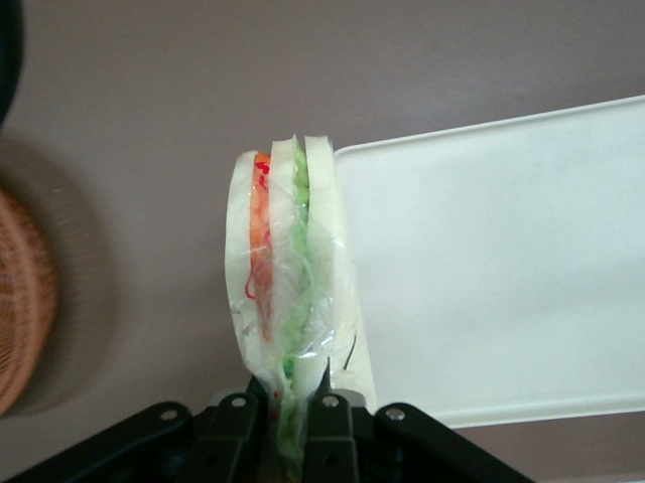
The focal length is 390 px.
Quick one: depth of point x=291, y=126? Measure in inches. It's about 13.3in away.
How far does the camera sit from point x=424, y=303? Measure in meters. Around 0.347m.
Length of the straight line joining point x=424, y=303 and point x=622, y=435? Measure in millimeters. They're about 215mm apart.
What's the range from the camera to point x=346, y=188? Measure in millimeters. Somewhere near 338mm.
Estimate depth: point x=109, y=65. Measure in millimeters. Roughly 347mm from the viewpoint.
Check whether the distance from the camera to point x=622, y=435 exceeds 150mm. Yes
